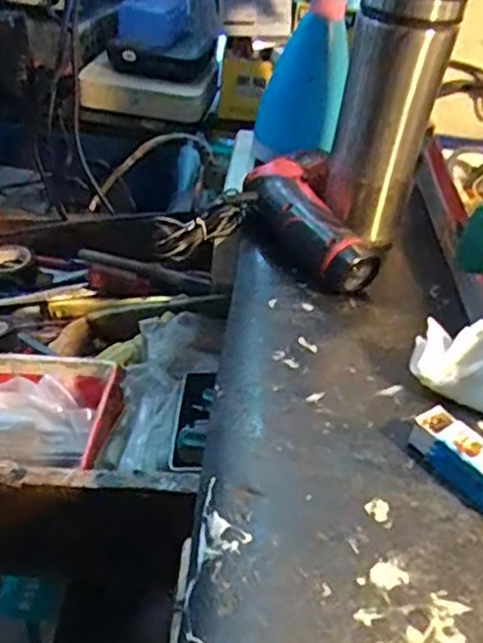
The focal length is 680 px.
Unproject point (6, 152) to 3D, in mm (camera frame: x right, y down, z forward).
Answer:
(-267, -193, 762)

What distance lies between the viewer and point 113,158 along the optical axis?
0.768m

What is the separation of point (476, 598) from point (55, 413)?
33.3 centimetres

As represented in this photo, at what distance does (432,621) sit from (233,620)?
8.7 centimetres

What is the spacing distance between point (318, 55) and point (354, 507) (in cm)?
42.5

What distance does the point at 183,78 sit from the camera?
0.760 m

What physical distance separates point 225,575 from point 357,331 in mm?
214

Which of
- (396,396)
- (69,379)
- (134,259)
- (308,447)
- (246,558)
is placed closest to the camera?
(246,558)

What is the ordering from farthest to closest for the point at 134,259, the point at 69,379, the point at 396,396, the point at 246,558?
the point at 134,259, the point at 69,379, the point at 396,396, the point at 246,558

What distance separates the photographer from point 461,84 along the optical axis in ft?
2.268

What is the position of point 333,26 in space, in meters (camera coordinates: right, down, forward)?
(0.079, -0.256, 0.595)

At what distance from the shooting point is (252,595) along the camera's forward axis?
0.302 metres

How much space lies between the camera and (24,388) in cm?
54.1

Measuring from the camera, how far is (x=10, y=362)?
56.3 cm

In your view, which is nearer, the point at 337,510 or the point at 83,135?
the point at 337,510

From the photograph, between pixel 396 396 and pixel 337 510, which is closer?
pixel 337 510

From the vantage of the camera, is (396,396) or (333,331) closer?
(396,396)

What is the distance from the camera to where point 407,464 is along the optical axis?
1.230 feet

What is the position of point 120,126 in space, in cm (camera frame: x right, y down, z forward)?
(-13.4, -21.5, 74.5)

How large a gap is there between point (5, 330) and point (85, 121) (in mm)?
246

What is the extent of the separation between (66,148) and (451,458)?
53.6cm

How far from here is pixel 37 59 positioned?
73.5cm

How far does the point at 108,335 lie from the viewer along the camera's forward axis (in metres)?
0.672
